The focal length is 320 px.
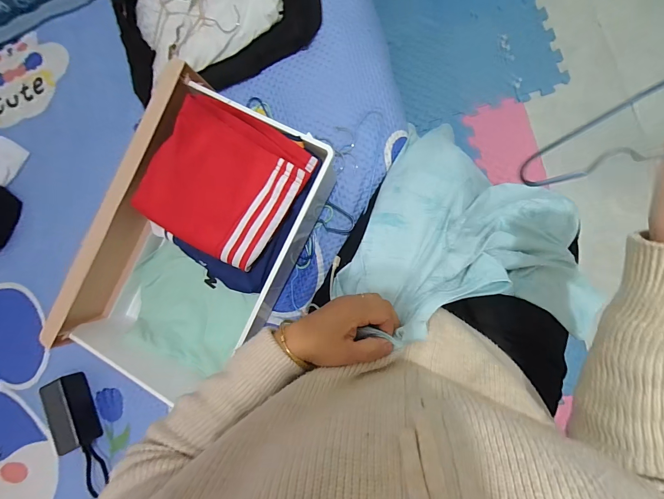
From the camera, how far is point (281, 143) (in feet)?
1.47

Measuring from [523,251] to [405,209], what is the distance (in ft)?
0.62

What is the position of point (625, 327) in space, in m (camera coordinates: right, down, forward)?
(0.226, 0.060, 0.246)

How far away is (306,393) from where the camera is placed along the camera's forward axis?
1.009 ft

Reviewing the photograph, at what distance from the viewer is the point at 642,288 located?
23.6cm

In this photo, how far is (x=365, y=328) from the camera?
351 mm

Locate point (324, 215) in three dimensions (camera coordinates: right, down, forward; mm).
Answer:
(-14, -61, 571)

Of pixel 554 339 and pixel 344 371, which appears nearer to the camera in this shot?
pixel 344 371

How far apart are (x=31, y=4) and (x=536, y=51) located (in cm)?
125.5

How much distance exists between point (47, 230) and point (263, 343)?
2.133ft

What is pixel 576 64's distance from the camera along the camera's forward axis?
92.5cm

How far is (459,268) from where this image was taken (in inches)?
17.23

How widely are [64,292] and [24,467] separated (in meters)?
0.42

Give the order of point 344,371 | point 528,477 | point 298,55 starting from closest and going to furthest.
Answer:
point 528,477 → point 344,371 → point 298,55

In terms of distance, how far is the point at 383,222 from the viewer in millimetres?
464

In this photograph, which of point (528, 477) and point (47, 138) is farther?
point (47, 138)

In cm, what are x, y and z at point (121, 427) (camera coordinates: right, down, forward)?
(-39.4, 33.2, 60.0)

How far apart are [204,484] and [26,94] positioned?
83.8 centimetres

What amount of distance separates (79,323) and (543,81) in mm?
1272

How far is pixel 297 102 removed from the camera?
0.58 meters

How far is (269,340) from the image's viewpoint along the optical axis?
34.1 centimetres

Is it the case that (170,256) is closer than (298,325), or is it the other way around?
(298,325)

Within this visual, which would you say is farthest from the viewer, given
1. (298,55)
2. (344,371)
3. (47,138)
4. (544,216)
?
(47,138)
